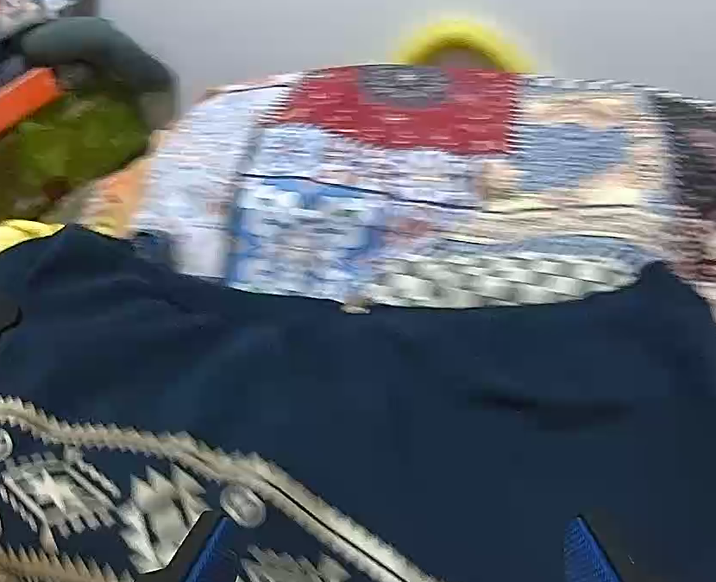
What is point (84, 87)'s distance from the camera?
4.171ft

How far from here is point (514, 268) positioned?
358 millimetres

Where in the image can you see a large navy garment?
[414,386]

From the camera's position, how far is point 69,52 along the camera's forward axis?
1158mm

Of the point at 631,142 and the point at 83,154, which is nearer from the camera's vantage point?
the point at 631,142

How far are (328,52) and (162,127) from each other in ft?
2.041

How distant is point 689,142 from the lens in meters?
0.431

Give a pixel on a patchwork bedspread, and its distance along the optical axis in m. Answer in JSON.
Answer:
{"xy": [499, 161], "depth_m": 0.481}

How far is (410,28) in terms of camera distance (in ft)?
3.863

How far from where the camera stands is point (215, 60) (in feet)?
4.546

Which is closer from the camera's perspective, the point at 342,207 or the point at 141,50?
the point at 342,207

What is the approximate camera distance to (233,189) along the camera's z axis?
0.487 metres

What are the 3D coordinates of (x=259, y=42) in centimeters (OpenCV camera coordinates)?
(-27.0, -67.9, 131.6)

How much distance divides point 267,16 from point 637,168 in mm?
1163

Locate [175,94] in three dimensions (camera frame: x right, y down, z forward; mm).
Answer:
(-557, -618, 1495)

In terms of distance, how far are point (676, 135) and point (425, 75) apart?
0.285 meters

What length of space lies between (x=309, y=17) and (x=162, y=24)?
0.459 meters

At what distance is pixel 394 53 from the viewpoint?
4.048 feet

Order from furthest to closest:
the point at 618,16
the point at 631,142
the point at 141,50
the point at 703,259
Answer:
the point at 141,50 > the point at 618,16 > the point at 631,142 > the point at 703,259
